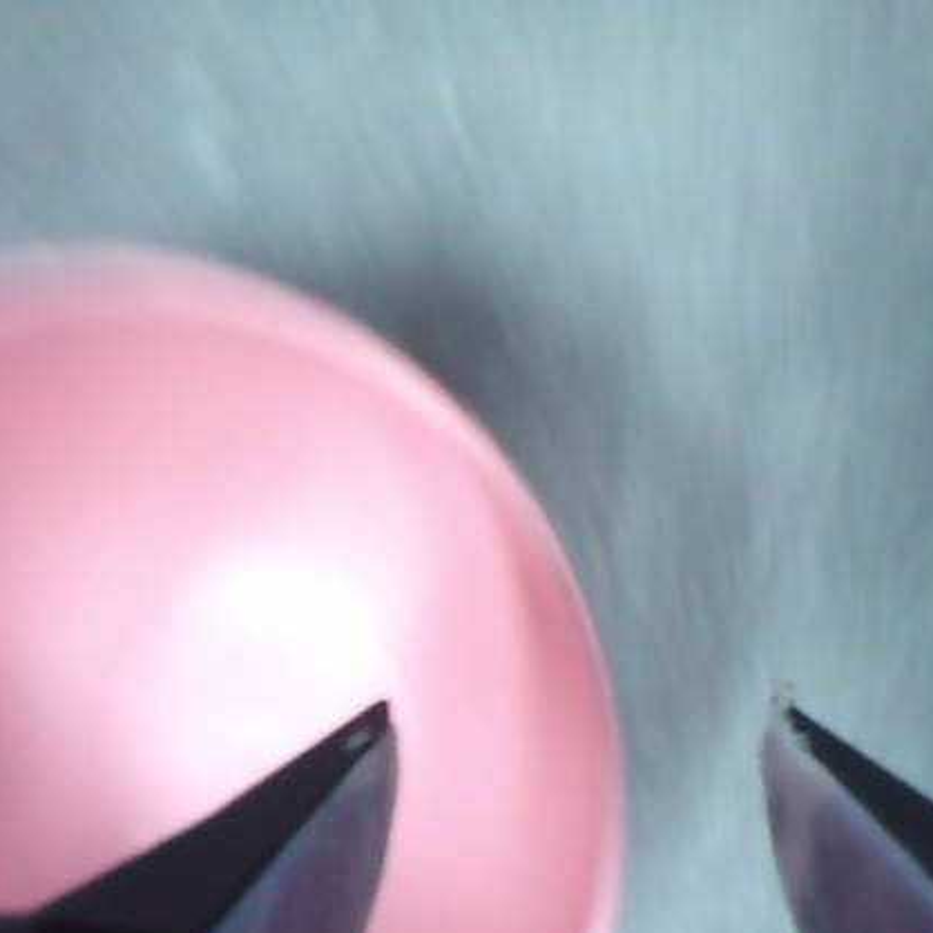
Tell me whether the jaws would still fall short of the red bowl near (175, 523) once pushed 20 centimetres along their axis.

no

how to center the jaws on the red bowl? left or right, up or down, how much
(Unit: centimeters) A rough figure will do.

left by 8 centimetres, then up by 1 centimetre

